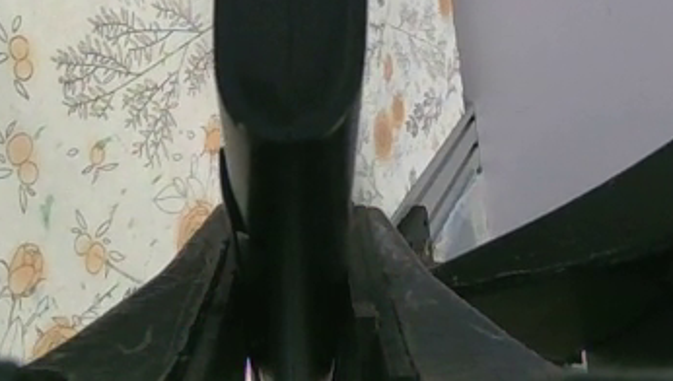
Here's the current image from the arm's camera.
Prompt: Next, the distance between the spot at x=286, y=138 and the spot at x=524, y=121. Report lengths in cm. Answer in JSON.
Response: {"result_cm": 82.0}

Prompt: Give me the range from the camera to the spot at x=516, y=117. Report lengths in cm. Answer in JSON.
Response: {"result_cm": 86.9}

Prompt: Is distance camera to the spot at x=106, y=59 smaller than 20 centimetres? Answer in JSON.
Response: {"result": false}

